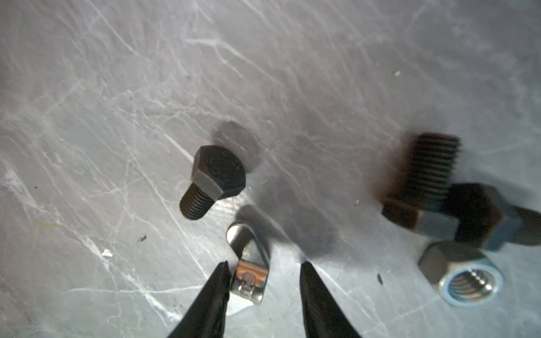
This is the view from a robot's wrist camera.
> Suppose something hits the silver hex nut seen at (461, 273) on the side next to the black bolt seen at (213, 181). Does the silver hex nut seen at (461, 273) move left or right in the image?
right
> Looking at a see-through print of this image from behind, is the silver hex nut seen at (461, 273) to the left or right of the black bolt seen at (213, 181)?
left
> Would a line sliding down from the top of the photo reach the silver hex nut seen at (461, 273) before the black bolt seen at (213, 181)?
no
